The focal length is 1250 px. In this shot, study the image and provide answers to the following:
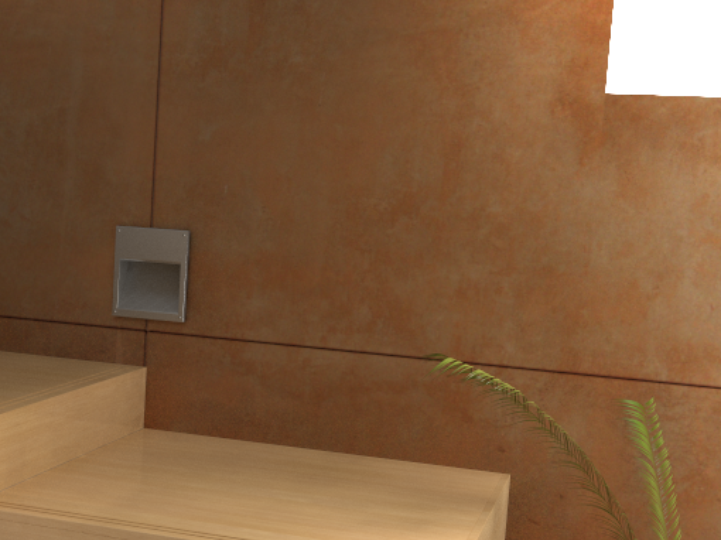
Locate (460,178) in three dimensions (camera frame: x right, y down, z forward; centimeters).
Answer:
(26, -24, 335)

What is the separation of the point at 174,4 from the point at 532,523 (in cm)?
172

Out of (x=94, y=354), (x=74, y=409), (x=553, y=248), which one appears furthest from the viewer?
(x=94, y=354)

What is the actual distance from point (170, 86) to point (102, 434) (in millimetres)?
993

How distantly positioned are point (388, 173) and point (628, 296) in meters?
0.70

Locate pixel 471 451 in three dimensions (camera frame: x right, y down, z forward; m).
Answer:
(0.29, 0.49, 3.38)

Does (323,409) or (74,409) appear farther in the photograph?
(323,409)

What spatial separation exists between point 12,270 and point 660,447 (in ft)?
6.20

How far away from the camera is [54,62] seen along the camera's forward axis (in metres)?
3.59

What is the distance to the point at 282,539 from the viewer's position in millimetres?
2566

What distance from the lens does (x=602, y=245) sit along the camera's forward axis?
3.29m

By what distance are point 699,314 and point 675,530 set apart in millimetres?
556

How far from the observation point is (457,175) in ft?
11.0

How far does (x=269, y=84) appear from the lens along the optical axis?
3454mm

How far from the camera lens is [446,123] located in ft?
11.0

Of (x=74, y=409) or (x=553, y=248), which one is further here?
(x=553, y=248)

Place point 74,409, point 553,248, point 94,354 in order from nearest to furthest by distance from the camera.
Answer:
point 74,409, point 553,248, point 94,354

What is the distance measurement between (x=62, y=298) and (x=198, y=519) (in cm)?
119

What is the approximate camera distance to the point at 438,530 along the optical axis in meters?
2.74

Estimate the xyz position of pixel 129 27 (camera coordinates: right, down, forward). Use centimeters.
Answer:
(-65, -69, 353)

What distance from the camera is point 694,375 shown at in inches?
128

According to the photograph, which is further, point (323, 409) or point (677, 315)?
point (323, 409)

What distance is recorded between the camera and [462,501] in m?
3.03
